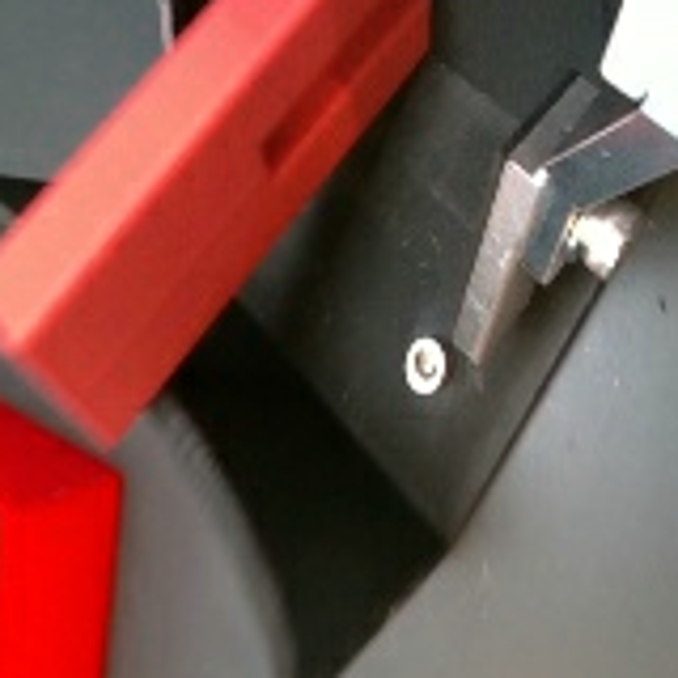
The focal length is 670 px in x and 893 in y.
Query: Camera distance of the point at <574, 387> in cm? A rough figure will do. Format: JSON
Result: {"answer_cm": 15}
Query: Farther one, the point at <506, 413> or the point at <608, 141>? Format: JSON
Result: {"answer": "point at <506, 413>"}
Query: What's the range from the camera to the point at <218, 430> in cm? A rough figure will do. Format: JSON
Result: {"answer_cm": 14}
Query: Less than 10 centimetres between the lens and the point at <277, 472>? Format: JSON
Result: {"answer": false}
